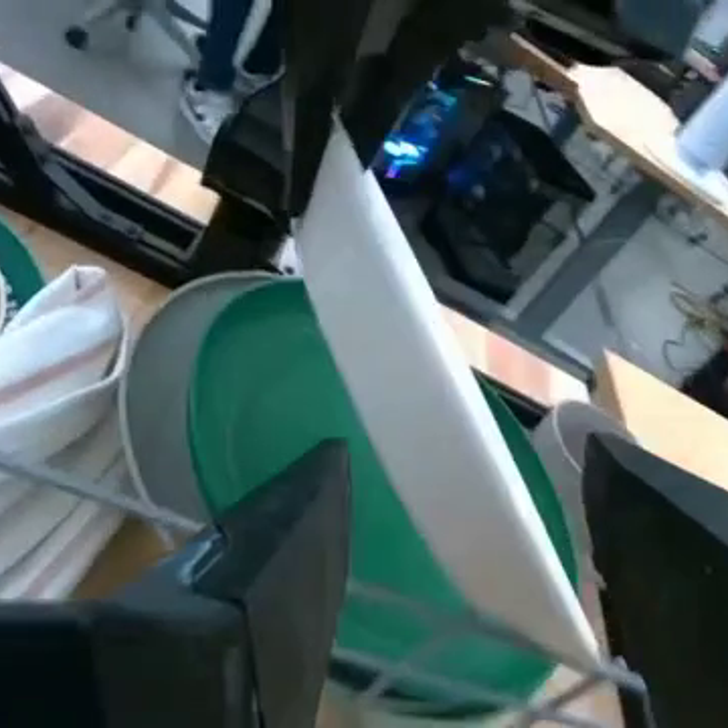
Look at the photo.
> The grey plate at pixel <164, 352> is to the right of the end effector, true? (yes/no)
No.
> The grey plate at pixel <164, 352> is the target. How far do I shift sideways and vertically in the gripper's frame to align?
Left by 128 mm; down by 53 mm.
